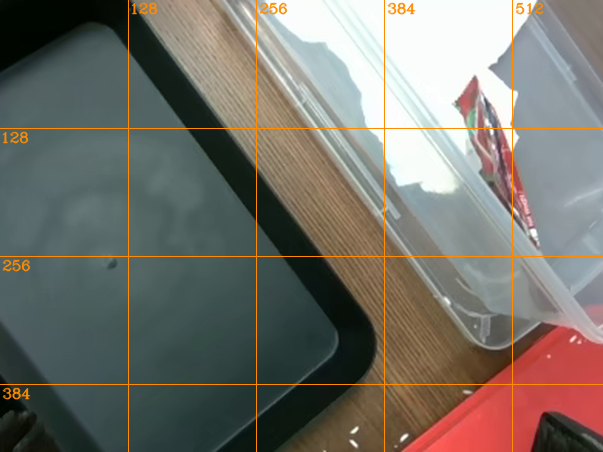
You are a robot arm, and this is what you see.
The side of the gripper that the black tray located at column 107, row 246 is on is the left.
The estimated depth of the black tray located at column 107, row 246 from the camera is 29.1 centimeters.
